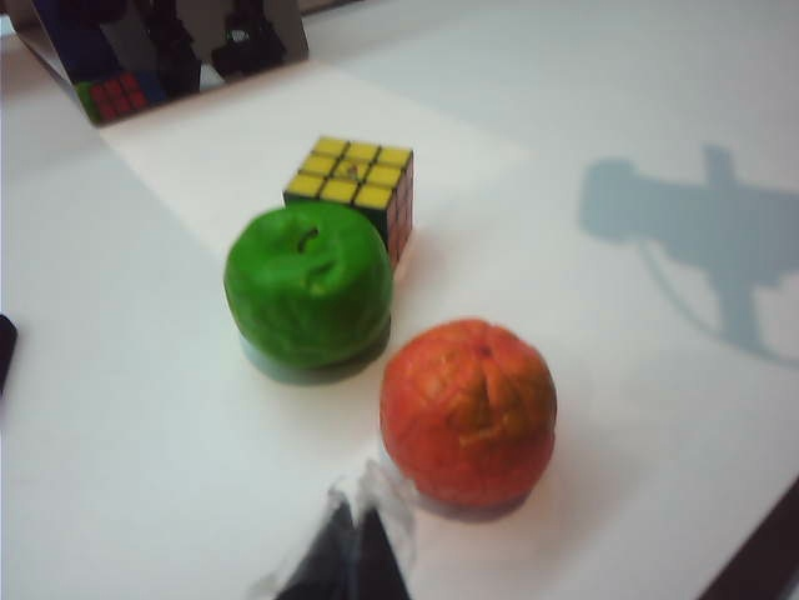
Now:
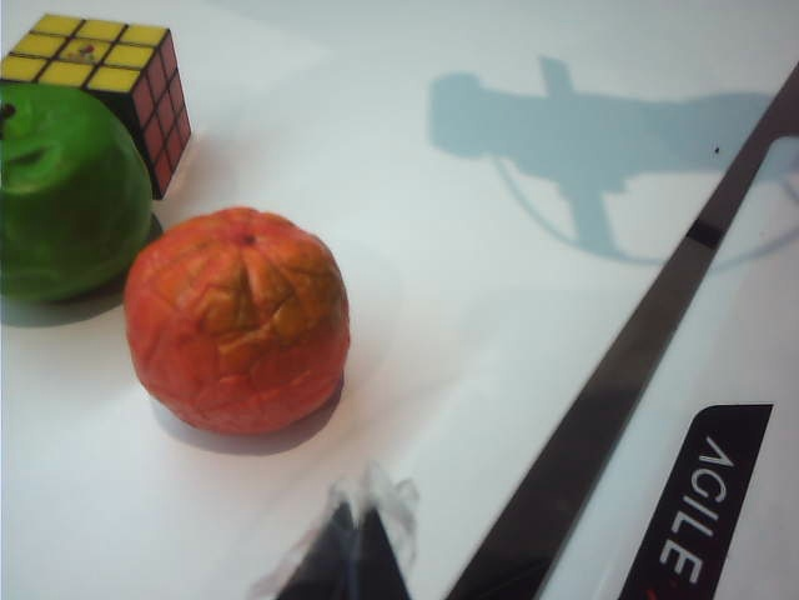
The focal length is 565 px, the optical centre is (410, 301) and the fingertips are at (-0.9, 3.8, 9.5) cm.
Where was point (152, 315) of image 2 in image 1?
[411, 406]
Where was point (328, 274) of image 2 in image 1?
[547, 386]
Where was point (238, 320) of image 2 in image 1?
[477, 420]
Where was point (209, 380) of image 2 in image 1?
[448, 463]
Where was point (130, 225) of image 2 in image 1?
[379, 316]
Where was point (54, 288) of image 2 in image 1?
[321, 360]
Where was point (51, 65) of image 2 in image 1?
[328, 183]
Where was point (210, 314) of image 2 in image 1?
[457, 413]
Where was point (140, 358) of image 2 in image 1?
[394, 435]
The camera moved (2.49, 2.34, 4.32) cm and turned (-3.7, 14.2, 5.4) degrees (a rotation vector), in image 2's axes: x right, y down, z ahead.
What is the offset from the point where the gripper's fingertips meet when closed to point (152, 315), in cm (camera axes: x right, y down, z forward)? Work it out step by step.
Same point in image 1: (411, 406)
Lens distortion: small
Without the rotation = (411, 406) rotated by (3.7, -14.2, -5.4) degrees = (277, 377)
Shift in x = 277 - 152 = 125 px
Pixels from centre = 277 - 410 = -133 px
Depth = (focal length * move right - pixels from centre * move ahead) / shift = (565 * 2.49 - (-133) * 4.32) / 125 = (1406.85 - (-574.56)) / 125 = 1981.41 / 125 = 15.9 cm
Right of the camera = (x - centre x) * depth / focal length = (152 - 410) * 15.9 / 565 = -7.3 cm
Down from the camera = (y - centre y) * depth / focal length = (315 - 301) * 15.9 / 565 = 0.4 cm
Offset = (right, down, depth) - fingertips = (-7.3, 0.4, 15.9) - (-0.9, 3.8, 9.5) = (-6.4, -3.4, 6.4) cm
Would closing now pinch that exact spot? no
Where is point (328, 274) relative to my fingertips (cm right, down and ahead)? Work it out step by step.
Same point in image 1: (547, 386)
Lens distortion: small
Without the rotation = (547, 386) rotated by (3.7, -14.2, -5.4) degrees = (409, 341)
Shift in x = 409 - 328 = 81 px
Pixels from centre = 409 - 410 = -1 px
Depth = (focal length * move right - pixels from centre * move ahead) / shift = (565 * 2.49 - (-1) * 4.32) / 81 = (1406.85 - (-4.32)) / 81 = 1411.17 / 81 = 17.4 cm
Right of the camera = (x - centre x) * depth / focal length = (328 - 410) * 17.4 / 565 = -2.5 cm
Down from the camera = (y - centre y) * depth / focal length = (274 - 301) * 17.4 / 565 = -0.8 cm
Offset = (right, down, depth) - fingertips = (-2.5, -0.8, 17.4) - (-0.9, 3.8, 9.5) = (-1.6, -4.6, 7.9) cm
Would closing now pinch that exact spot? no
